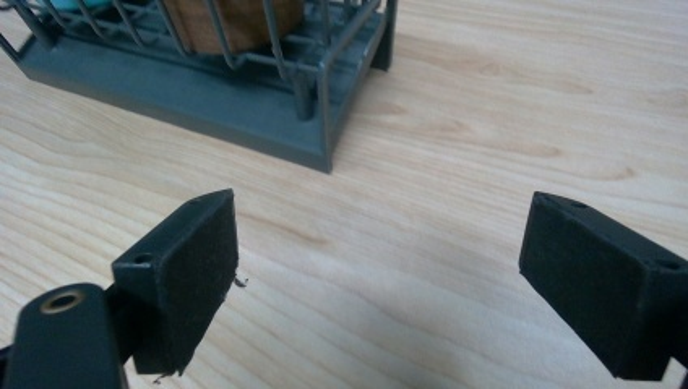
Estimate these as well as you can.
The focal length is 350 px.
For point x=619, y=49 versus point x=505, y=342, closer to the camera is point x=505, y=342.
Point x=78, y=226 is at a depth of 16.6 cm.
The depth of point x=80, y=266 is 15.3 cm.
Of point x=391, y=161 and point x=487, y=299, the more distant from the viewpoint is point x=391, y=161.
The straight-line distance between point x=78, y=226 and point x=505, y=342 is 19.2 cm.
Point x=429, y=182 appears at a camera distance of 17.2 cm.
